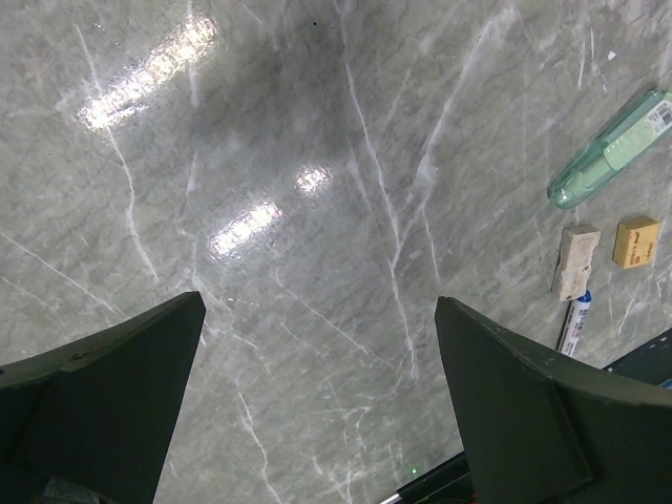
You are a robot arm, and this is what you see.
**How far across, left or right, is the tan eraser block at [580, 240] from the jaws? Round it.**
17 cm to the right

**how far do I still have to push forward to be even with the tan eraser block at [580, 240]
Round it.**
~10 cm

